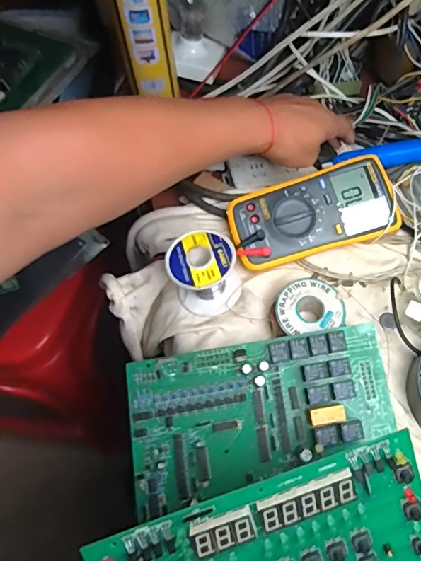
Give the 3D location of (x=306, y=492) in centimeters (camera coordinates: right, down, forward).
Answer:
(6.3, 13.4, 29.3)

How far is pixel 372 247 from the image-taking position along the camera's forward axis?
48.7 centimetres

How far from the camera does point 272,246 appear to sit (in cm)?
46.8

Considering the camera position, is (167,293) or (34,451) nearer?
(167,293)

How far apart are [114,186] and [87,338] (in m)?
0.594

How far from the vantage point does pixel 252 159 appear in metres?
0.550

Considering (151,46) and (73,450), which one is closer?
(151,46)

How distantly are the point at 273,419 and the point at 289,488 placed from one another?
0.104m

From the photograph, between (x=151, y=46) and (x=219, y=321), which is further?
(x=151, y=46)

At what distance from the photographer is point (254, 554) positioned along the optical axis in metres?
0.309

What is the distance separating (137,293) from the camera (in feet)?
1.611

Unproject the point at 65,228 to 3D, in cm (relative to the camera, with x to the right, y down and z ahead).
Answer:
(-9.0, -3.6, 31.2)

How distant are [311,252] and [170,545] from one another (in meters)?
0.287

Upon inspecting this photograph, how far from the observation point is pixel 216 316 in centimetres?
46.7

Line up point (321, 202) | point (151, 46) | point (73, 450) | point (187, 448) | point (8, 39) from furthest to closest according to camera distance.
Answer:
1. point (73, 450)
2. point (8, 39)
3. point (151, 46)
4. point (321, 202)
5. point (187, 448)

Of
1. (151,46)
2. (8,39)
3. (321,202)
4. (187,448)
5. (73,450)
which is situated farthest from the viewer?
(73,450)

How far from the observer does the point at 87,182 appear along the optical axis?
0.295 m

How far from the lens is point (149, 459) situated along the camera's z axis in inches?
15.86

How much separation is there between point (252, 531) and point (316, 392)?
126 millimetres

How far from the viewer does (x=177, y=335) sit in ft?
1.562

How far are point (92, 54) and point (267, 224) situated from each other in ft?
1.732

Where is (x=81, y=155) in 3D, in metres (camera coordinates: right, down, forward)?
(-0.076, -0.078, 0.288)

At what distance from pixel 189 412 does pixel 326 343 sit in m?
0.133
